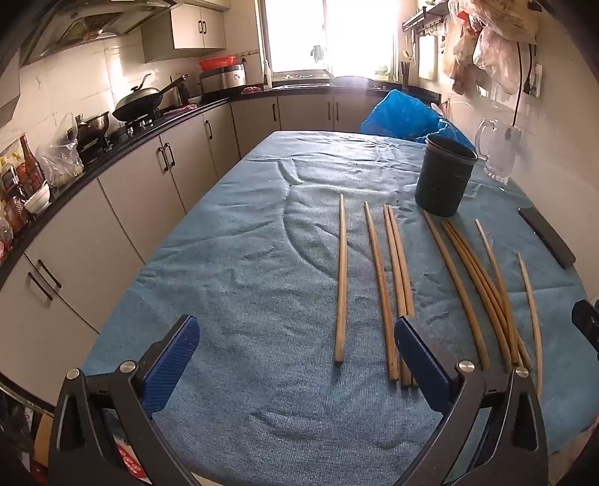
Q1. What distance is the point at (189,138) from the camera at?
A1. 105 cm

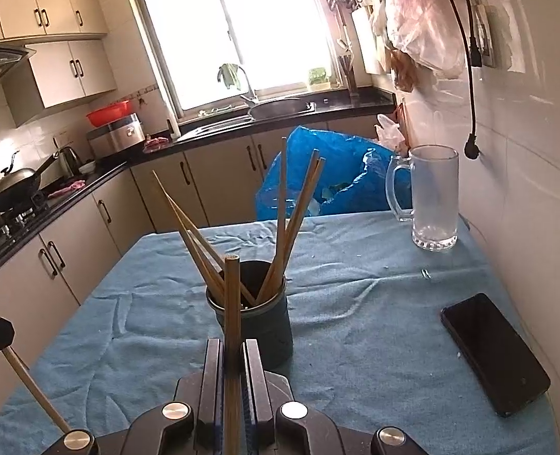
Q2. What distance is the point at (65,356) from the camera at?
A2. 38 cm

